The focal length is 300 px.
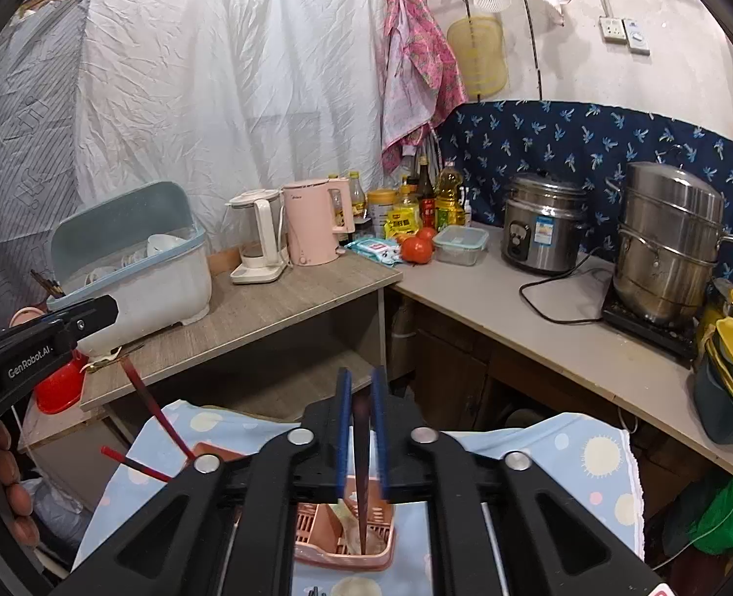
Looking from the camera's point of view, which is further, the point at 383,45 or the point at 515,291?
the point at 383,45

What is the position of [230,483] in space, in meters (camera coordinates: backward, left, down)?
(-0.061, 0.034, 0.047)

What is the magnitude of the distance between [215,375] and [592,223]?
1.39m

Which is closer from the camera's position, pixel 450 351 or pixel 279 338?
pixel 450 351

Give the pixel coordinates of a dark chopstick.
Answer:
(361,483)

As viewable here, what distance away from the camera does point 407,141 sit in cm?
108.3

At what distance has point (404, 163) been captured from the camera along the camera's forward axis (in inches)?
45.21

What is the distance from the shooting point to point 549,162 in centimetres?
82.7

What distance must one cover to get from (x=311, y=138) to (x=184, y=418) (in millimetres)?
879

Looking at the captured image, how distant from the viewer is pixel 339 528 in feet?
0.83

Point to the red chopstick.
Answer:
[156,414]

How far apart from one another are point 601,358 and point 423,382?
25.90 inches

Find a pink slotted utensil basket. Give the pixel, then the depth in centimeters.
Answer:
(345,536), 25.4 centimeters

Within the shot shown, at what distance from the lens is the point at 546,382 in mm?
564

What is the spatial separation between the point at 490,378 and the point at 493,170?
0.79m

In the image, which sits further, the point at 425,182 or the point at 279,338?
the point at 279,338

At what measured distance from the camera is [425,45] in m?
0.84

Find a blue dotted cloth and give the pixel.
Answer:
[565,471]

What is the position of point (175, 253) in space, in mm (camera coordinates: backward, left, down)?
(-504, 372, -89)

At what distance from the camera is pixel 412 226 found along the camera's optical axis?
94.3 centimetres

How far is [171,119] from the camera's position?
58.0cm
